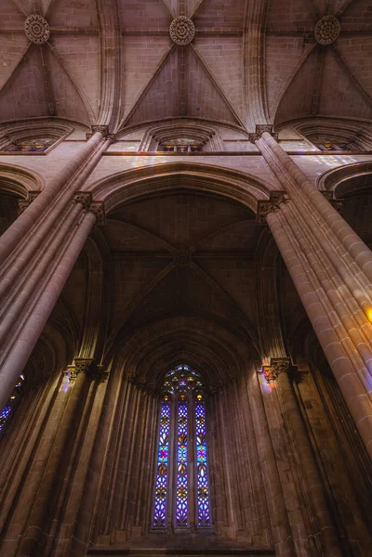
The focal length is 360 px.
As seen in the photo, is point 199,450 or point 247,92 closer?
point 199,450

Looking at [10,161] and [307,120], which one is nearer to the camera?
[10,161]

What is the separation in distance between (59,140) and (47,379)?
6718mm

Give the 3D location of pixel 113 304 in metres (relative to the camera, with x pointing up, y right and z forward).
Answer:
(-0.76, -2.15, 10.72)

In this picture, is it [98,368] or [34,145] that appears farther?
[34,145]

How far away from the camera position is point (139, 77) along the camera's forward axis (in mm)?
12453

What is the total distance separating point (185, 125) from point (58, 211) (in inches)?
329

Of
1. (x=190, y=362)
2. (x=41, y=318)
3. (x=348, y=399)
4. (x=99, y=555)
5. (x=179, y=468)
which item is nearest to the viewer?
(x=348, y=399)

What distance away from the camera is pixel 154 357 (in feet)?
34.0

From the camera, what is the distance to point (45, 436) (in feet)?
24.7

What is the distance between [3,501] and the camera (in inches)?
263

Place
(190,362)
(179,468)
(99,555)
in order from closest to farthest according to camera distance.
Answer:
(99,555), (179,468), (190,362)

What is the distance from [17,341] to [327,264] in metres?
3.96

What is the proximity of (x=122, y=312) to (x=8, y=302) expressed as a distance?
6.52 metres

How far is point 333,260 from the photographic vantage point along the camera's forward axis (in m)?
4.73

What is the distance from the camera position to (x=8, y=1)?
1148cm

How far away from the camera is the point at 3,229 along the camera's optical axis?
964 centimetres

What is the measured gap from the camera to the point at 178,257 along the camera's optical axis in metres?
10.6

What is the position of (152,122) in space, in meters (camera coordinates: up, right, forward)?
(5.57, -1.17, 12.75)

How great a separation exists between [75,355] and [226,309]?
14.7 ft

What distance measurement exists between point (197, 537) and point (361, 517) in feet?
9.78

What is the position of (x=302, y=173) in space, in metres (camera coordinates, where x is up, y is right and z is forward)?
(2.07, 2.29, 7.04)

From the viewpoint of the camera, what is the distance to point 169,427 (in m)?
8.99
